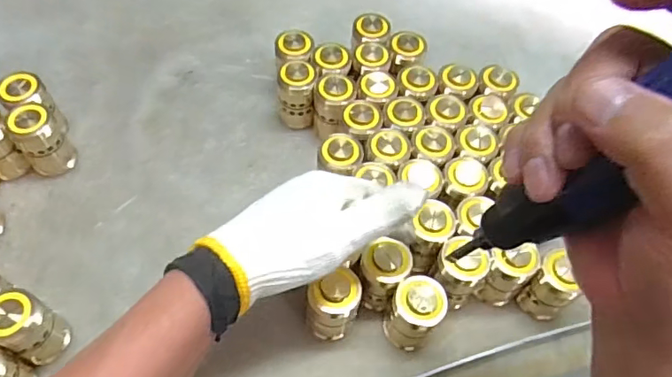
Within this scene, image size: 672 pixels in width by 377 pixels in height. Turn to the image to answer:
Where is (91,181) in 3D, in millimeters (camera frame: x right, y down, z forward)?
(-229, -6, 480)

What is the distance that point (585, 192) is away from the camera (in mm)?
210

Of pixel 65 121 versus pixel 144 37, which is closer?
pixel 65 121

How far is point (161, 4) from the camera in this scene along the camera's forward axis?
0.60 meters

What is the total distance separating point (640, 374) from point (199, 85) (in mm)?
471

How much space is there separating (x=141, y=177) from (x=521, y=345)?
1.204 ft

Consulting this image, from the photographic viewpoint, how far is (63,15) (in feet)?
1.92

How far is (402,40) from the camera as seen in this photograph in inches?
20.16

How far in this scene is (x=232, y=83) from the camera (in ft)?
1.82

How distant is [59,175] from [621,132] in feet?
1.56

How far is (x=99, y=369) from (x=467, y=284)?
26.5 centimetres

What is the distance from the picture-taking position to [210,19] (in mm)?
593

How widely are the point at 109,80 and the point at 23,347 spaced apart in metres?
0.29

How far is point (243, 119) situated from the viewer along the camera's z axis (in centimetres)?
53.3

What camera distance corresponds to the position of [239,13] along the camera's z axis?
1.967ft

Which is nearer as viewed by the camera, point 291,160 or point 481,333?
point 481,333

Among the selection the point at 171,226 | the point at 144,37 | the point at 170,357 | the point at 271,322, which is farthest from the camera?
the point at 144,37

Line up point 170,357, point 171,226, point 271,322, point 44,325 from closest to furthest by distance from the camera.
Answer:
point 170,357
point 44,325
point 271,322
point 171,226

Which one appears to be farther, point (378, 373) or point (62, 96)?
point (62, 96)

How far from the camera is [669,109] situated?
0.16 metres

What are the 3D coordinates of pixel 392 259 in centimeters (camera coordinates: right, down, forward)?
(4.3, 5.4, 38.8)

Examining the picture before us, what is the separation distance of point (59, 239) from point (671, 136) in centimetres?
45.1

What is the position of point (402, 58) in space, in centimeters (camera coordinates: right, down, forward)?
(6.6, -13.0, 52.0)
